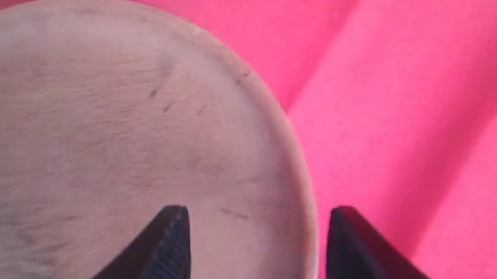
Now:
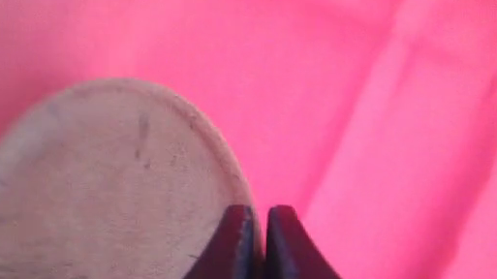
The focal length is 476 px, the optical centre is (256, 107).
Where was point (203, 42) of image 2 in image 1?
out of view
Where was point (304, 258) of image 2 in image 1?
on the gripper
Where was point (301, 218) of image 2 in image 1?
[317, 74]
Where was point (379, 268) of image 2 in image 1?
[404, 134]
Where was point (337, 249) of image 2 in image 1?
[357, 111]
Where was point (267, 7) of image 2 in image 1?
out of view
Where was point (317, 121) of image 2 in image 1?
out of view
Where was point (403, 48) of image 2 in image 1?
out of view
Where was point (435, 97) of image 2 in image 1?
out of view
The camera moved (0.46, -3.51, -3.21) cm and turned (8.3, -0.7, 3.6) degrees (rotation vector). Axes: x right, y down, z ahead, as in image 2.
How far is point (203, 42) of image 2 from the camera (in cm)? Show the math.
Match in image 1: out of view, so can't triangulate
Depth by eye ≈ 22.2 cm
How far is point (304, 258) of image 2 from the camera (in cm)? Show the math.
Match in image 1: it moves with the camera, so can't triangulate
Depth by eye ≈ 9.0 cm
